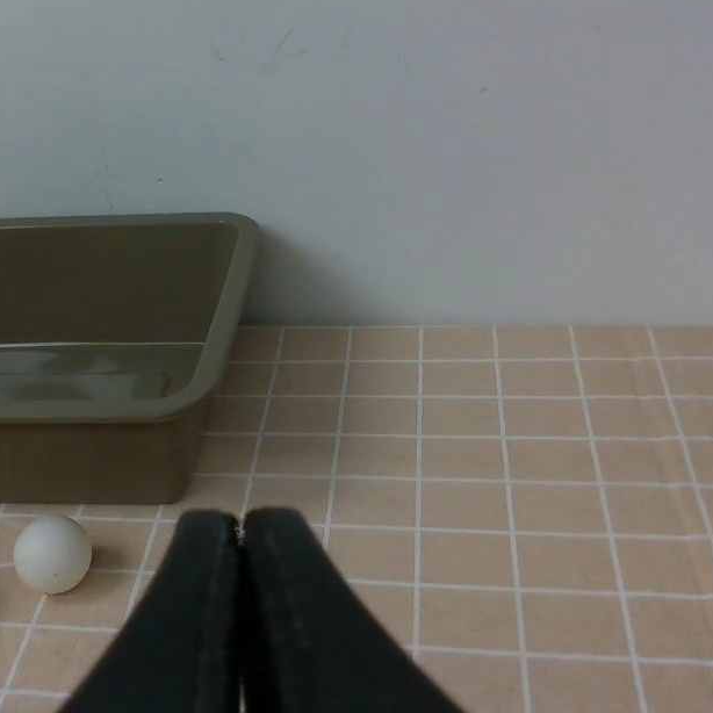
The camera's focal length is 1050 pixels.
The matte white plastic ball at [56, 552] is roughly 4 centimetres across.
